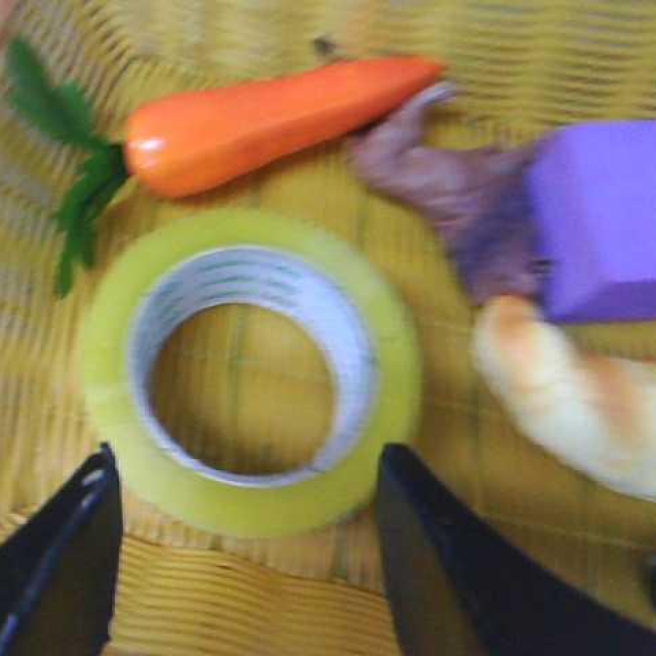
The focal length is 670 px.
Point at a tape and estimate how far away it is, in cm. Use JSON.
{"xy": [212, 258], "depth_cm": 23.5}
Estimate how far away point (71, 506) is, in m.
0.09
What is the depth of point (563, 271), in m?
0.26
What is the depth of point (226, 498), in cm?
20.4
